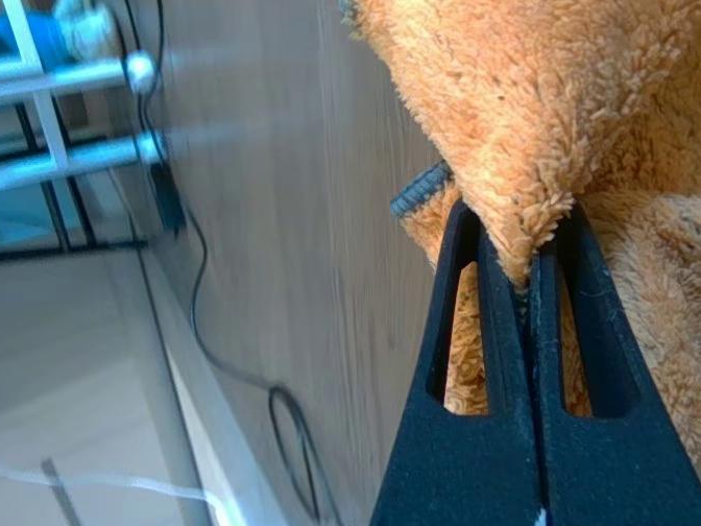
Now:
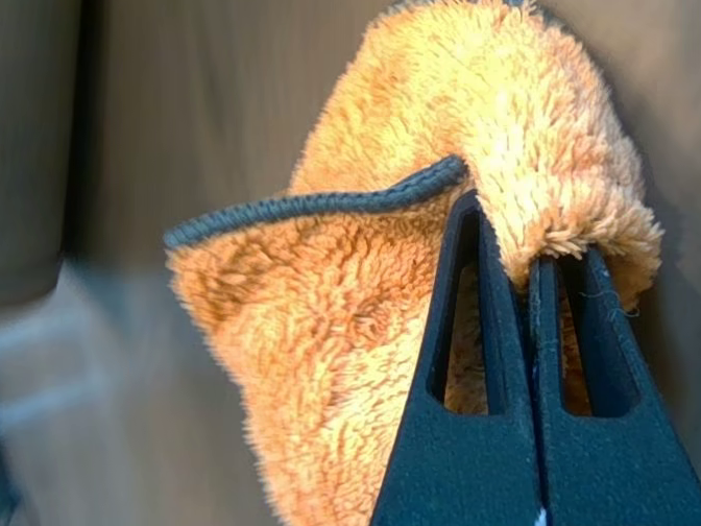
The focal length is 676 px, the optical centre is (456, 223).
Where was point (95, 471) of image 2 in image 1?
[302, 167]
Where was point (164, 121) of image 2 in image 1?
out of view
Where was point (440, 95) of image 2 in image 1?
out of view
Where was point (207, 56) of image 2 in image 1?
out of view
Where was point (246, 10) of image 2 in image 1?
out of view
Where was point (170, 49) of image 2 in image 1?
out of view
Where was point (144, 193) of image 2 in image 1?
out of view
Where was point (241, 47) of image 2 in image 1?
out of view
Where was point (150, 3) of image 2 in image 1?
out of view
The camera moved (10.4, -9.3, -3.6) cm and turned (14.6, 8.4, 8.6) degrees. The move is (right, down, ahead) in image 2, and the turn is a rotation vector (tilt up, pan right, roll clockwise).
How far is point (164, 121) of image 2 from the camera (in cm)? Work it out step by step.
Match in image 1: out of view, so can't triangulate
Depth by eye ≈ 30.5 cm
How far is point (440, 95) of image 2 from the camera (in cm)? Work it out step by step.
Match in image 1: out of view, so can't triangulate
Depth by eye ≈ 14.1 cm
